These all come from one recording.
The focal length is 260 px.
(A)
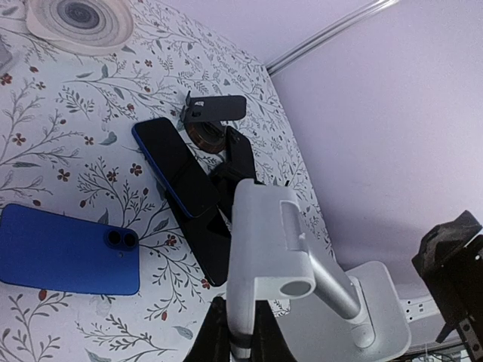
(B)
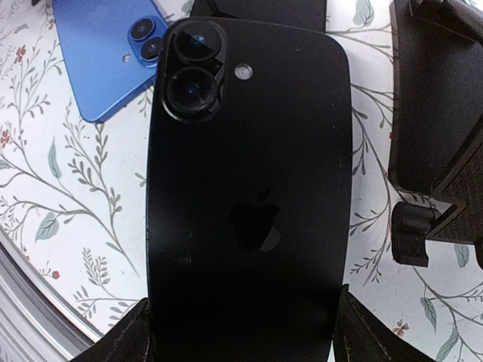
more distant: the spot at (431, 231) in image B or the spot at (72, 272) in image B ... the spot at (72, 272) in image B
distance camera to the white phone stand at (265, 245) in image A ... 3.2 in
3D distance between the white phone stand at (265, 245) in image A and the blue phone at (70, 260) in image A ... 8.1 in
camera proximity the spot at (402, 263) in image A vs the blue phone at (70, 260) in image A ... the blue phone at (70, 260) in image A
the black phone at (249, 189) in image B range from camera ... 3.2 in
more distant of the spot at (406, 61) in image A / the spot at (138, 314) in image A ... the spot at (406, 61) in image A
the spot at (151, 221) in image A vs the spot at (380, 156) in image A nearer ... the spot at (151, 221) in image A
